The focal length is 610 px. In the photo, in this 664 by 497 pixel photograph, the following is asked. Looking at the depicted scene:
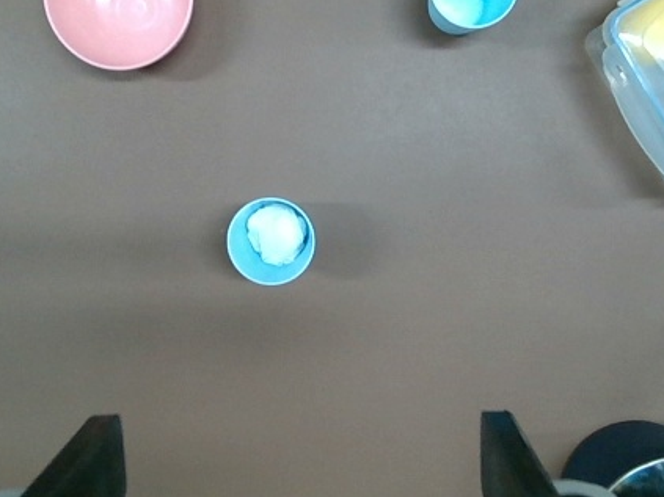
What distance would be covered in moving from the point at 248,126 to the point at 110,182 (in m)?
0.149

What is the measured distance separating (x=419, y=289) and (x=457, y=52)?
23.7 centimetres

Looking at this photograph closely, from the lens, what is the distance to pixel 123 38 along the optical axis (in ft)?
1.842

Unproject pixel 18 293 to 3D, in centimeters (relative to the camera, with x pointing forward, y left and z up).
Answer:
(62.3, 31.7, -4.5)

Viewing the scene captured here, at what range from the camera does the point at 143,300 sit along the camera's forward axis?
0.622m

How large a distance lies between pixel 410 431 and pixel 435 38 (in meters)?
0.399

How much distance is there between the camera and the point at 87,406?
25.24 inches

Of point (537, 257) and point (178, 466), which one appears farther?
point (178, 466)

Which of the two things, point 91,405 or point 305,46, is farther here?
point 91,405

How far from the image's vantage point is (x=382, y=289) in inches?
24.23

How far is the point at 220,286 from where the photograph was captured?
2.028 feet

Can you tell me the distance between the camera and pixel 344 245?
23.98 inches

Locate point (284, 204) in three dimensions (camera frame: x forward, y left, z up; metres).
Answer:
(0.583, 0.045, 0.043)

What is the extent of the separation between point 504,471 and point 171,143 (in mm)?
528

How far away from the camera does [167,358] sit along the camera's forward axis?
631 mm

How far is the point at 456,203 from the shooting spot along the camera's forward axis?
1.968 feet

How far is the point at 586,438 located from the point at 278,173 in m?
0.418

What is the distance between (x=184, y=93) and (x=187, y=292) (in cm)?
19.8

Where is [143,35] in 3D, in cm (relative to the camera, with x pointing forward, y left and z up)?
(56.2, 17.8, 20.2)

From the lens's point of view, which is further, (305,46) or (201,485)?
(201,485)

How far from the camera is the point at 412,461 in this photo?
0.645 meters
